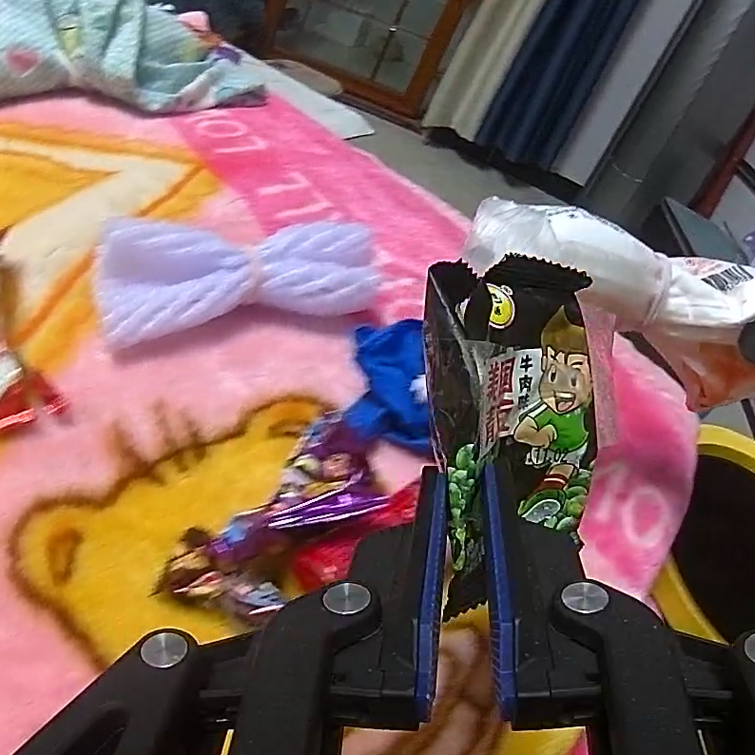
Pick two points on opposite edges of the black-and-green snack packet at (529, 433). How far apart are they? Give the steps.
Actual size ≈ 3.9 cm
Endpoints: (434, 438), (595, 430)
Size in the image = √((595 - 434)² + (438 - 430)²) = 161 px
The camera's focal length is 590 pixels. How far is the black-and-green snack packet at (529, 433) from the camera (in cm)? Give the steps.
Distance from the camera = focal length · actual size / size in the image = 590 · 3.9 / 161 = 14.3 cm
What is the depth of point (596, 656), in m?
0.069
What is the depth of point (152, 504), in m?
0.192
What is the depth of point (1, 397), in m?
0.179
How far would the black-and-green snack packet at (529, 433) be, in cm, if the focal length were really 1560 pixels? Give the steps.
Distance from the camera = focal length · actual size / size in the image = 1560 · 3.9 / 161 = 37.8 cm
